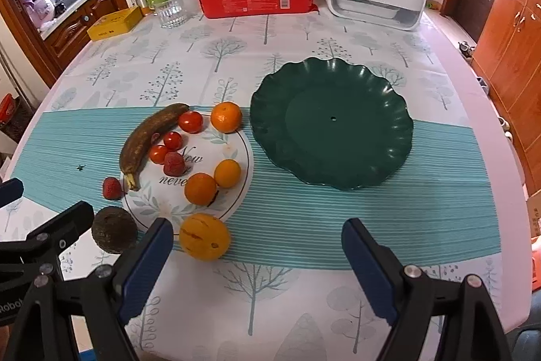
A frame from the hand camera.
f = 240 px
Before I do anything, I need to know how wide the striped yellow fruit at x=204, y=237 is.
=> 5.4cm
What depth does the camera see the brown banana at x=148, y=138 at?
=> 33.6cm
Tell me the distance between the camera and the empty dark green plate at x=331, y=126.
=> 33.2cm
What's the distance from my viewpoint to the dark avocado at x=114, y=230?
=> 23.2cm
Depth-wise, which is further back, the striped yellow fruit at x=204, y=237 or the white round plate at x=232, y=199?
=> The white round plate
